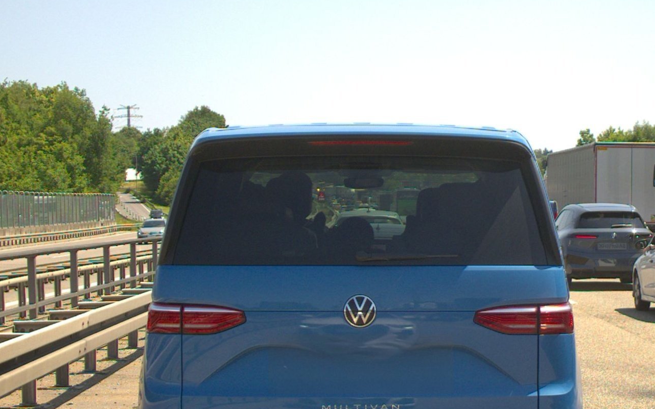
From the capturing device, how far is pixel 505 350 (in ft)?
23.1

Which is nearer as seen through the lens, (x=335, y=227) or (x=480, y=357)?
(x=480, y=357)

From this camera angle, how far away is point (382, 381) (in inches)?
277

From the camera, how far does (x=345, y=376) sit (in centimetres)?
704

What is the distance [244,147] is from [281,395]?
101 cm

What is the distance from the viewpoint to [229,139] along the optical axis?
7.77 metres

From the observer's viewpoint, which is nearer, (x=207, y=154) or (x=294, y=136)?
(x=207, y=154)

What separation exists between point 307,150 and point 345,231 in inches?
14.0

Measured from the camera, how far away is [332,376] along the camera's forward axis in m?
7.04

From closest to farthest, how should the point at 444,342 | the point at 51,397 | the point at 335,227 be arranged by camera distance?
the point at 444,342
the point at 335,227
the point at 51,397

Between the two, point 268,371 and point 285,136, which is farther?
point 285,136

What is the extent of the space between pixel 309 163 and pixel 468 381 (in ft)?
3.57

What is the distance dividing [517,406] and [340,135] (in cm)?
139

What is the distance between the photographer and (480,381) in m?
7.08

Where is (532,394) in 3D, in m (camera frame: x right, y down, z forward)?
(0.83, 0.76, 7.05)

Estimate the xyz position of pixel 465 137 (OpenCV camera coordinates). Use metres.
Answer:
(0.58, -0.28, 7.36)

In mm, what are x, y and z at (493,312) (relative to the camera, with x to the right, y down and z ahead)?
(664, 431, 6986)

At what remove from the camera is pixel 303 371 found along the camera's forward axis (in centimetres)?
691

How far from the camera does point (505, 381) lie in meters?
7.08

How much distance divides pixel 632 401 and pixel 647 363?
349cm

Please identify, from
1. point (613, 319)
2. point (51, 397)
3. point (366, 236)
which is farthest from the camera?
point (613, 319)

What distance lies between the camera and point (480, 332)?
277 inches

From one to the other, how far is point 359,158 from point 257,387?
1017 mm
